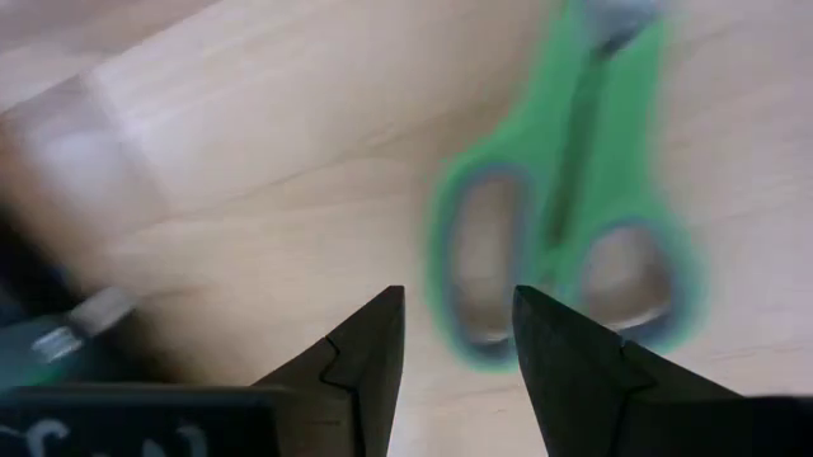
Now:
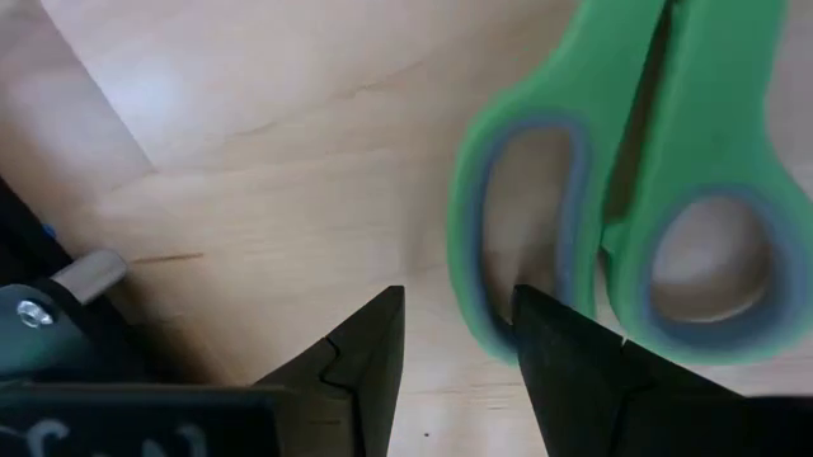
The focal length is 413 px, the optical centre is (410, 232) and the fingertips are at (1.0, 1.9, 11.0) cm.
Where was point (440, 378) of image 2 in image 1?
[420, 391]
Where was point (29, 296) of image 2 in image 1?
[48, 329]
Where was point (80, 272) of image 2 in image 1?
[92, 307]
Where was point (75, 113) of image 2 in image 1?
[103, 166]
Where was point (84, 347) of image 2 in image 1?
[93, 374]
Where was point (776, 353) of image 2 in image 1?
[668, 348]
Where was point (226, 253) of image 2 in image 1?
[230, 287]
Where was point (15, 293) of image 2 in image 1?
[34, 328]
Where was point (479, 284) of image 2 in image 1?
[450, 308]
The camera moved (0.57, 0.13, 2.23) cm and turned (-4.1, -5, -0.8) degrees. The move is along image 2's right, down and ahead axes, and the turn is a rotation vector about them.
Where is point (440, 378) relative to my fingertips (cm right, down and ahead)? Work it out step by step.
Same point in image 1: (420, 391)
Lens distortion: small
Corrected for the turn = (420, 391) rotated by (4.1, 5, 0.8) degrees = (454, 359)
Disparity in y = 359 - 378 = -19 px
Pixels from centre = 359 - 232 = 127 px
Depth = (focal length × move down - pixels from centre × move ahead) / disparity = (413 × 0.13 - 127 × 2.23) / (-19) = (53.69 - 283.21) / (-19) = -229.52 / (-19) = 12.1 cm
Right of the camera = (x - centre x) × depth / focal length = (440 - 410) × 12.1 / 413 = 0.9 cm
Down from the camera = (y - centre y) × depth / focal length = (378 - 232) × 12.1 / 413 = 4.3 cm
Offset = (right, down, depth) - fingertips = (0.9, 4.3, 12.1) - (1.0, 1.9, 11.0) = (-0.1, 2.4, 1.1) cm
If I closed now, would that point be between the fingertips? no
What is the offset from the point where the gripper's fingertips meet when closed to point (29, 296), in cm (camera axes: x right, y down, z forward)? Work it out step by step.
Same point in image 1: (48, 329)
Lens distortion: small
Corrected for the turn = (48, 329) rotated by (4.1, 5, 0.8) degrees = (110, 288)
Disparity in x = 110 - 29 = 81 px
Pixels from centre = 110 - 410 = -300 px
Depth = (focal length × move right - pixels from centre × move ahead) / disparity = (413 × 0.57 - (-300) × 2.23) / 81 = (235.41 - (-669)) / 81 = 904.41 / 81 = 11.2 cm
Right of the camera ≈ -10.5 cm
Down from the camera ≈ 1.7 cm
Offset = (right, down, depth) - fingertips = (-10.5, 1.7, 11.2) - (1.0, 1.9, 11.0) = (-11.5, -0.2, 0.2) cm
If I closed now, would that point be between the fingertips? no
